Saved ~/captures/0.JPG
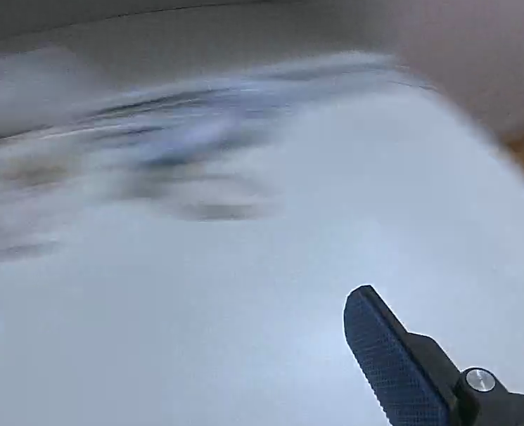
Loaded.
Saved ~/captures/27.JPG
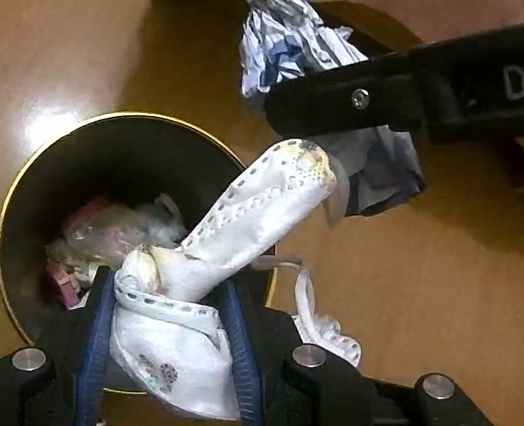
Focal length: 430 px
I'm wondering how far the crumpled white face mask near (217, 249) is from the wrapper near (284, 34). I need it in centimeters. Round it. 8 cm.
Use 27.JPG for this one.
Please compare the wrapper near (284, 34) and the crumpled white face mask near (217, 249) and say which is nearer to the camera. The crumpled white face mask.
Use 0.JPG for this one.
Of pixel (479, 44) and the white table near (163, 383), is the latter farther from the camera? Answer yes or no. No.
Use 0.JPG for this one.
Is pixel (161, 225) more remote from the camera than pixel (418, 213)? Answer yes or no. No.
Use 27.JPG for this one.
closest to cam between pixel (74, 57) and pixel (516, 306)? Pixel (74, 57).
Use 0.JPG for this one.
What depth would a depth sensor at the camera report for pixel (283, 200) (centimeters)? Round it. 28 cm.
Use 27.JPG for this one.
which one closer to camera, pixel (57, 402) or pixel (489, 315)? Pixel (57, 402).
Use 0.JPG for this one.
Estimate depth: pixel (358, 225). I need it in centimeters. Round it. 28 cm.
